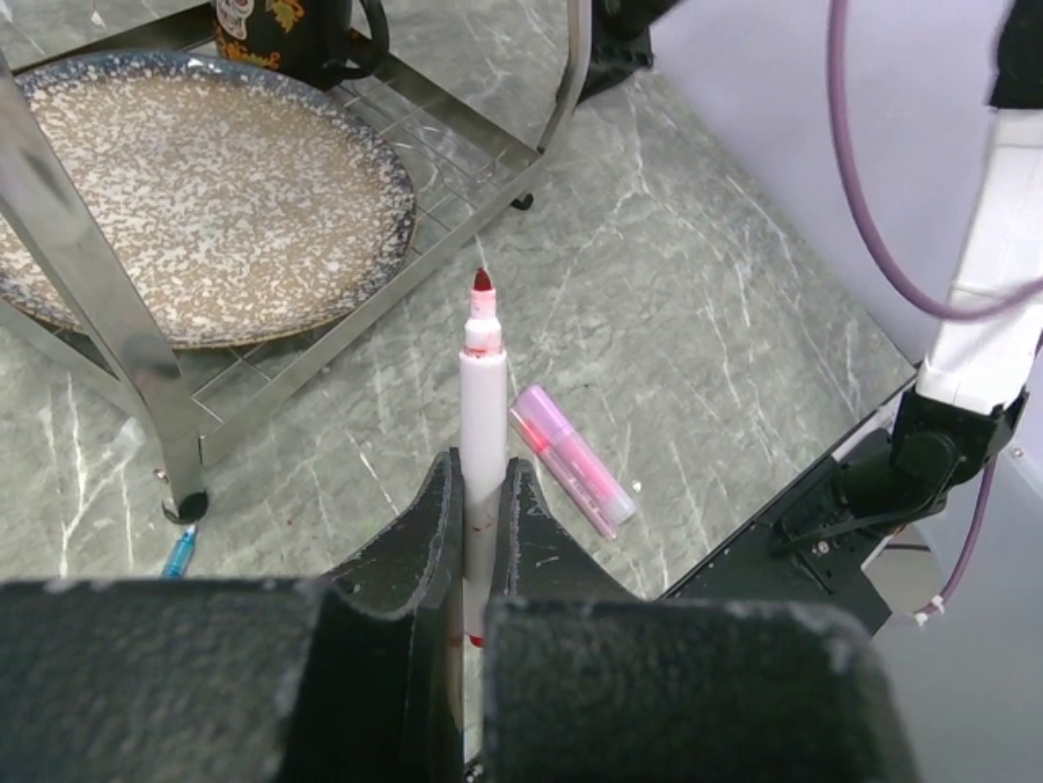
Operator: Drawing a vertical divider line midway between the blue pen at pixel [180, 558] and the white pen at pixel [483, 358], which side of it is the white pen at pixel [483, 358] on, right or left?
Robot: Right.
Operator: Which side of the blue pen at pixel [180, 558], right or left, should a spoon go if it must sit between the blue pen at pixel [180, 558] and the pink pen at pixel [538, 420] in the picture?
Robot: Right.
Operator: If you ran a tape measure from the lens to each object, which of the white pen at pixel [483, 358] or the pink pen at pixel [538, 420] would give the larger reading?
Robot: The pink pen.
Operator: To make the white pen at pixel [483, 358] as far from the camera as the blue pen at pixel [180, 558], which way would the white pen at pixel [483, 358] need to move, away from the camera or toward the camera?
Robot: Away from the camera.
